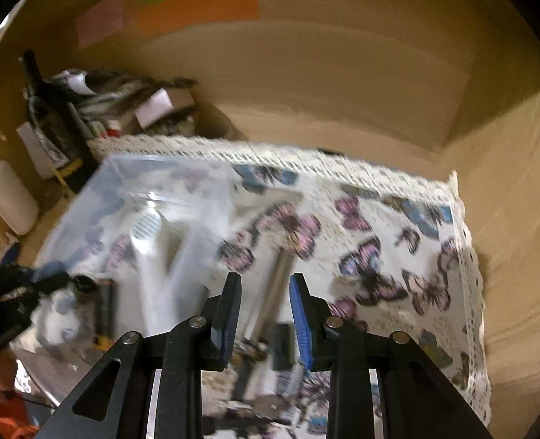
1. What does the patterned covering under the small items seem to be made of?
Fabric with a lace-like trim
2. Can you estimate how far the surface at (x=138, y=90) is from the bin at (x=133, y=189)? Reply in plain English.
~0.170 m
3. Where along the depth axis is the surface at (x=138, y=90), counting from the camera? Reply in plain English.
Somewhere near 0.267 m.
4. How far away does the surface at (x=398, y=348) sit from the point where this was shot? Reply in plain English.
The surface at (x=398, y=348) sits about 0.057 m away.
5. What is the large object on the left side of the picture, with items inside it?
It is a clear, open-topped plastic container.
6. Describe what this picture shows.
A black gripper reaches over a butterfly-patterned cloth with several small, slender items on it, next to a clear container holding more items, with a plain tan surface behind.
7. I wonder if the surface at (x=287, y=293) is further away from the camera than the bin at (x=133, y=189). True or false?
false
